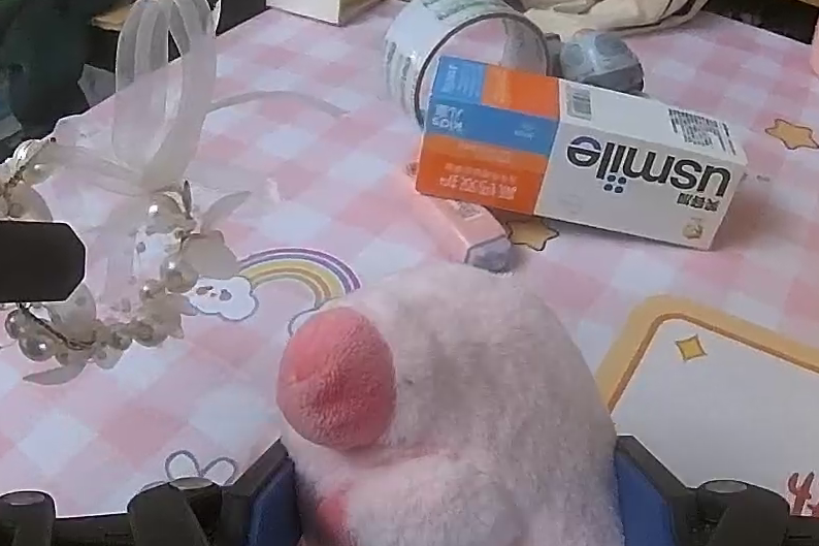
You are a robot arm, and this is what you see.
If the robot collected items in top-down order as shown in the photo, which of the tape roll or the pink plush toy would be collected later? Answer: the pink plush toy
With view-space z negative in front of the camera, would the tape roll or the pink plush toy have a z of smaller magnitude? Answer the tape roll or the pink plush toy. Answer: the pink plush toy
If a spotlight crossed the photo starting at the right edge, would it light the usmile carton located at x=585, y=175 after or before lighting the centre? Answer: before
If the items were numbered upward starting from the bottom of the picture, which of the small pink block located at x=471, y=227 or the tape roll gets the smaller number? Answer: the small pink block
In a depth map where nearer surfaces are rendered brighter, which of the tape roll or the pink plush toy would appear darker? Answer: the tape roll
